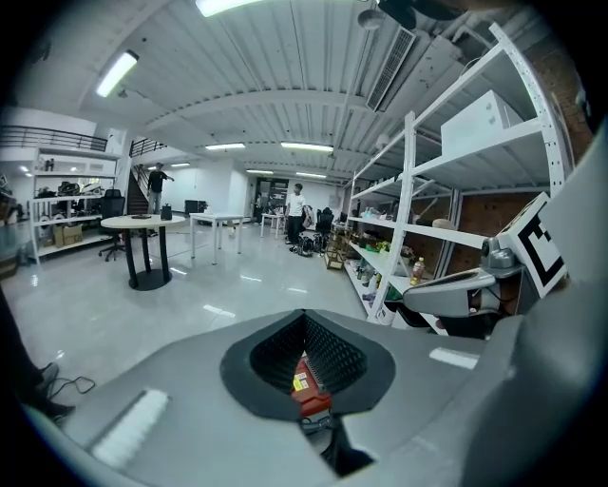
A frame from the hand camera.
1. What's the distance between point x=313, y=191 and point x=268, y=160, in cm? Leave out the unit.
205.8
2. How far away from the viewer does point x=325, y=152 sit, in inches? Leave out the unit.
147.3
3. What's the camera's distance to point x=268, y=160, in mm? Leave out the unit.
4770
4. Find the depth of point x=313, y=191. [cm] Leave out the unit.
486.8
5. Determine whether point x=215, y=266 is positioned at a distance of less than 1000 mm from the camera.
No.
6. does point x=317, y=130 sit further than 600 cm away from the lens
No.
